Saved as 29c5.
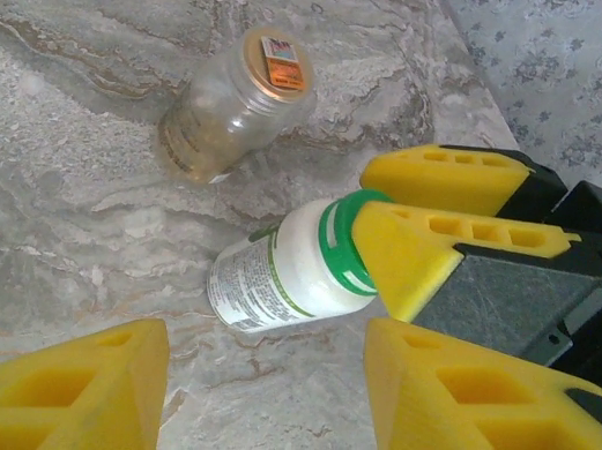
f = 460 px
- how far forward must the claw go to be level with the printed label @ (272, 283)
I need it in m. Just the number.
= 0.084
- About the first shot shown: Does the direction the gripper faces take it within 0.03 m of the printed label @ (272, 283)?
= No.
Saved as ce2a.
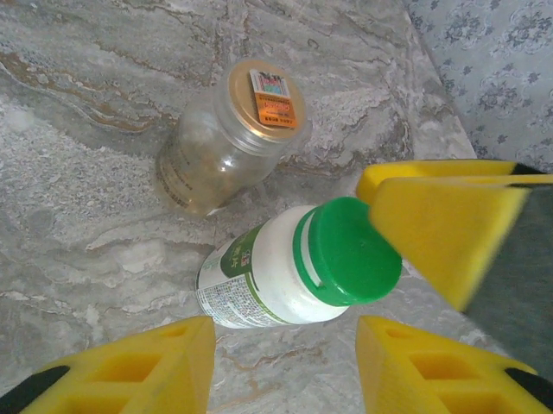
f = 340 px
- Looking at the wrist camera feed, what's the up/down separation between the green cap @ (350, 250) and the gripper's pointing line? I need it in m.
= up: 0.009
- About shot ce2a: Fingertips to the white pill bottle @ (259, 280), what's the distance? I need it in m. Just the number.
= 0.044
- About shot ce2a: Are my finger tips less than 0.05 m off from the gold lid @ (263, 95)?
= No.
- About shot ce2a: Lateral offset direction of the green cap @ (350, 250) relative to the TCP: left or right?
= right
